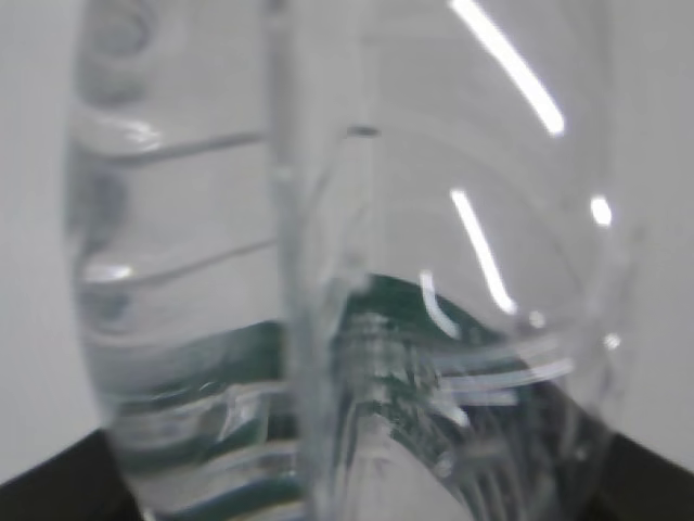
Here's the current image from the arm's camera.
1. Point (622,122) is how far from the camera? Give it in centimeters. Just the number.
35.0
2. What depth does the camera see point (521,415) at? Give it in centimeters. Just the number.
8.8
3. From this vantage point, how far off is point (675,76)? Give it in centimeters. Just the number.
34.2
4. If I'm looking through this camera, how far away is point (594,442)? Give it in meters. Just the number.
0.079
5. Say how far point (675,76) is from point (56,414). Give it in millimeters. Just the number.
458
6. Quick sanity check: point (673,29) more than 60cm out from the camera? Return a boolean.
false
